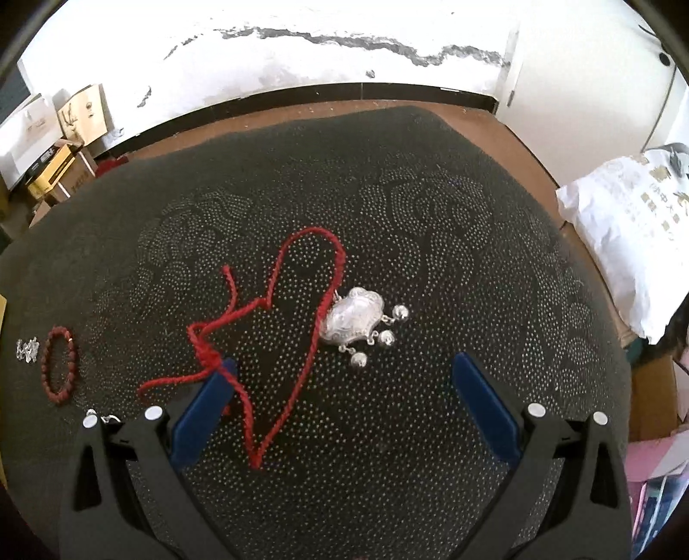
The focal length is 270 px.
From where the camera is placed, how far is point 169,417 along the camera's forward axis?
0.062 metres

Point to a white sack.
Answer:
(625, 241)

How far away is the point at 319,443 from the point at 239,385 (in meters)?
0.043

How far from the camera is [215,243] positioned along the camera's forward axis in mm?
145

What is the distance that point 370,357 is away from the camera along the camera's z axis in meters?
0.113

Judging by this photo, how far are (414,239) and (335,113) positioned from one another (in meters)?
1.204

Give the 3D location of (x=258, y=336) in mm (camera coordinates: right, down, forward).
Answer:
(-42, 25, 118)

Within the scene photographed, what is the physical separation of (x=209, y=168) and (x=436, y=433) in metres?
0.238

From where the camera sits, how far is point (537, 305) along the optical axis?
0.122 metres

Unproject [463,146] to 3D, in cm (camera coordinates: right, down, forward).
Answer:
(10.5, -12.1, 19.7)

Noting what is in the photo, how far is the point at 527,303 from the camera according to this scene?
123mm

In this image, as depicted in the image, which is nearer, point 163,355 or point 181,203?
point 163,355

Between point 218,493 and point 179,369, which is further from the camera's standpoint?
point 179,369

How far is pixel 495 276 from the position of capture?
13.2 centimetres

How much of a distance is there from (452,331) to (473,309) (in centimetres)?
1.8

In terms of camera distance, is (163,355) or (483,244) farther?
(483,244)

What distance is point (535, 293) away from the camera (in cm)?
12.6

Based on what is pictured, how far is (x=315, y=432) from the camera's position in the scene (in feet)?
0.319
